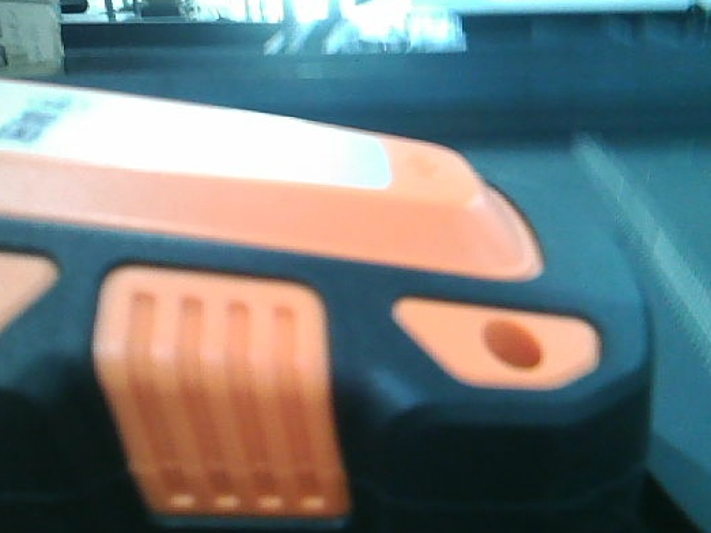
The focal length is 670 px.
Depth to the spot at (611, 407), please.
I'd estimate 6.2 cm.
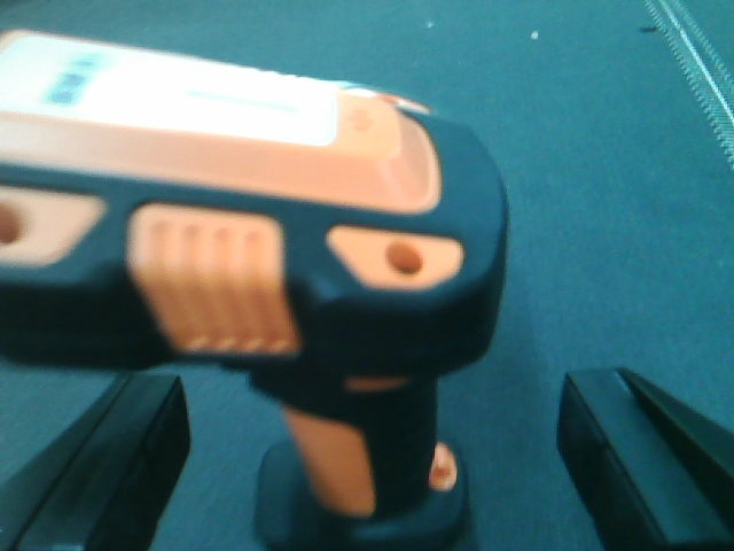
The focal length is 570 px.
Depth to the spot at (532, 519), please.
I'd estimate 21.1 cm.
